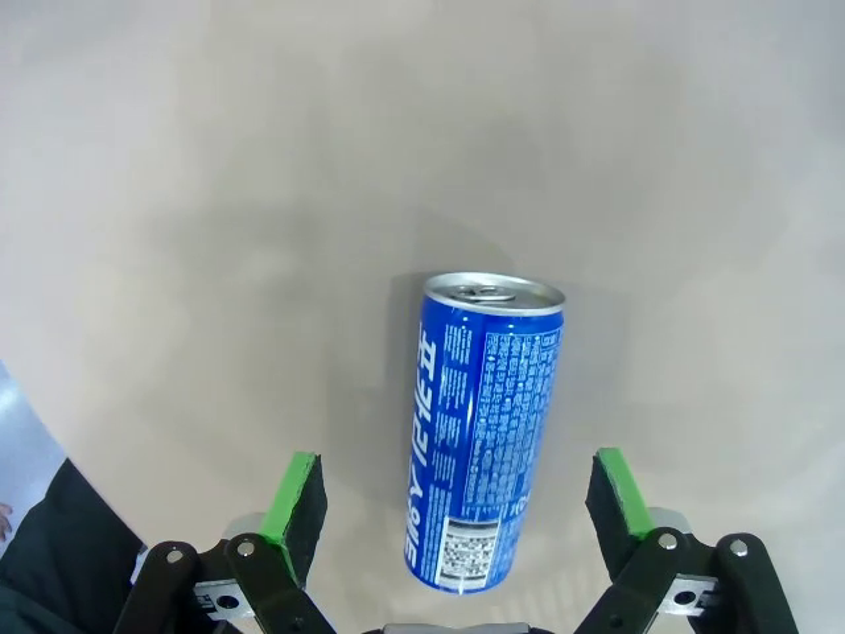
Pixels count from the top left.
the can at pixel [491, 329] width: 4.9 centimeters.
the can at pixel [491, 329] depth (from camera): 15.0 centimeters.
